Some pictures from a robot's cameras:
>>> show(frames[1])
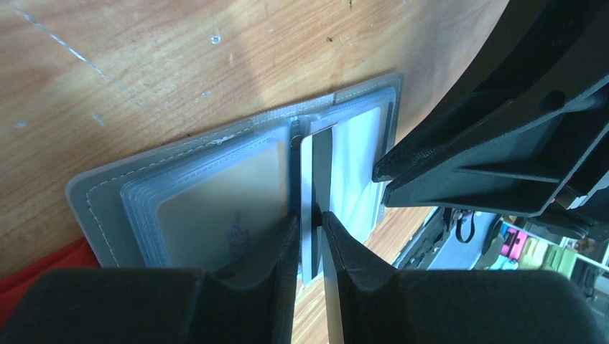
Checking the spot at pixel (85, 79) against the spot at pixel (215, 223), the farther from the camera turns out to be the spot at pixel (215, 223).
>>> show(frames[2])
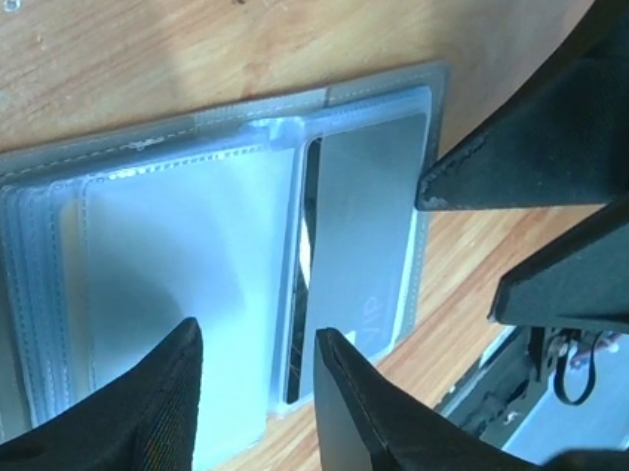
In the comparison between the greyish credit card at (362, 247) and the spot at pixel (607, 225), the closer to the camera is the spot at pixel (607, 225).
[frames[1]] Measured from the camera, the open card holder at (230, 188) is 108 millimeters away.
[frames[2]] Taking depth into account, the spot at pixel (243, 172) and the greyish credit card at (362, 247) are 62 millimeters apart.
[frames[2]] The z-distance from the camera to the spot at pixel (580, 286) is 161 millimeters.
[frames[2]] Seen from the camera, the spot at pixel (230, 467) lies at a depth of 212 millimeters.
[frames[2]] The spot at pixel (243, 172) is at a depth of 156 millimeters.
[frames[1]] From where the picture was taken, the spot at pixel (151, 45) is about 81 millimeters away.
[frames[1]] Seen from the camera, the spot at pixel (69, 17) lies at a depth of 67 millimeters.
